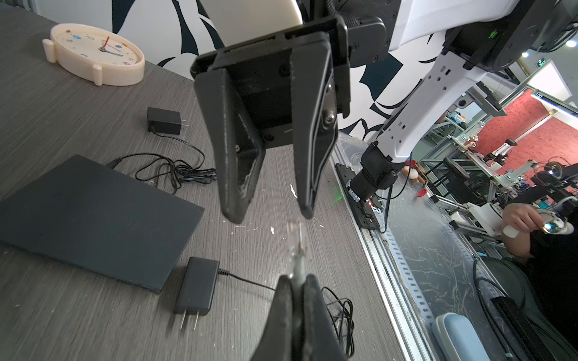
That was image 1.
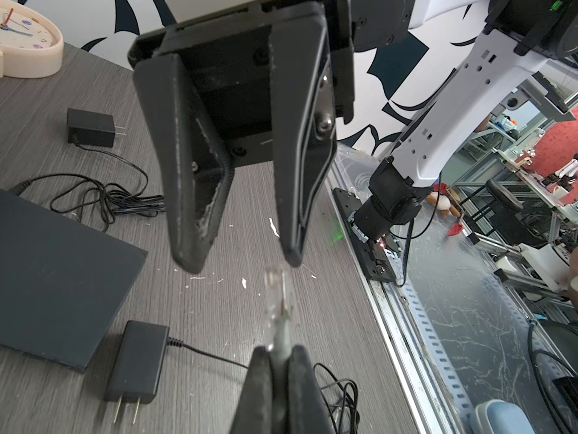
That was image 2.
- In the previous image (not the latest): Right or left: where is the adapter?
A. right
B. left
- B
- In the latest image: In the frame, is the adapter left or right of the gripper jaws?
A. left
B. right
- A
